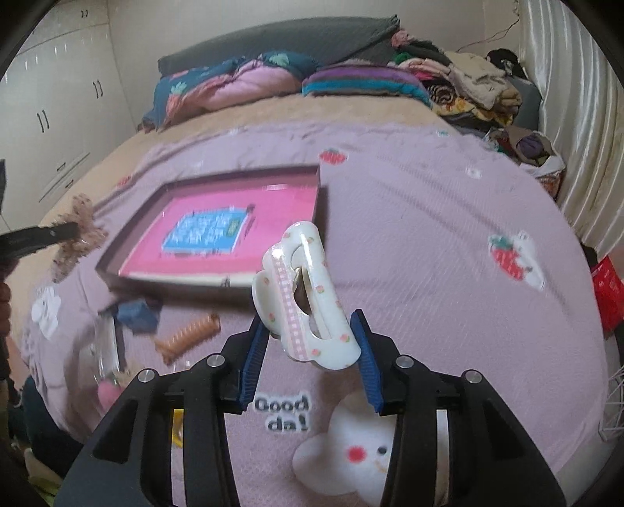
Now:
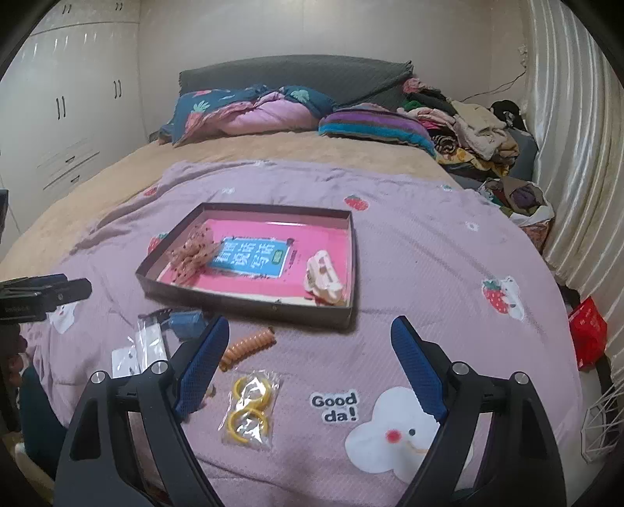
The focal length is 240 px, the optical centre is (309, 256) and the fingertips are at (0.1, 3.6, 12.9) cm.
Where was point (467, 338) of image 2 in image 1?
[469, 316]
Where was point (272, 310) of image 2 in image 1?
[220, 291]
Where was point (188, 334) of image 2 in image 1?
[138, 327]
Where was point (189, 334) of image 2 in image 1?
[138, 326]
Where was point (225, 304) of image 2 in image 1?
[174, 289]
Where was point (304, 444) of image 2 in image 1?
[245, 454]
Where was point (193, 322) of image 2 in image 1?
[135, 313]
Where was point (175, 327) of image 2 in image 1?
[123, 320]
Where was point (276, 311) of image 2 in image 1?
[224, 292]
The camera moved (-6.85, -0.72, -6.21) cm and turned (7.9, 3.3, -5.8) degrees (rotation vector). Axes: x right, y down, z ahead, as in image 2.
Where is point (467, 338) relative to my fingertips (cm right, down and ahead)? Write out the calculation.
In image 1: (469, 316)
Lens distortion: too large to triangulate
Depth by eye: about 24.9 cm
Right of the camera: about 20.5 cm
Down from the camera: about 10.7 cm
From the fingertips = (right, down, depth) - fingertips = (20.5, 10.7, 24.9) - (0.1, 3.6, 12.9) = (20.4, 7.1, 12.0) cm
Between the fingers? no
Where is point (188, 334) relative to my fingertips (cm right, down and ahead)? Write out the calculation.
In image 1: (138, 327)
Lens distortion: too large to triangulate
Depth by eye: about 24.8 cm
Right of the camera: about -14.4 cm
Down from the camera: about 9.3 cm
From the fingertips = (right, down, depth) - fingertips = (-14.4, 9.3, 24.8) - (0.1, 3.6, 12.9) = (-14.5, 5.7, 11.9) cm
Between the fingers? no
